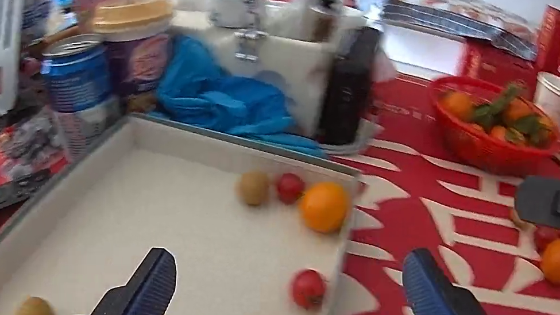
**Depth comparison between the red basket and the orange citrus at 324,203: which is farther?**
The red basket

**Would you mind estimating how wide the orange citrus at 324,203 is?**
Approximately 3.3 centimeters

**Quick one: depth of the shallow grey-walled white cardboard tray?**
Approximately 28.0 centimeters

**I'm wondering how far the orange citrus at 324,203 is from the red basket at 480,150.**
Approximately 18.3 centimeters

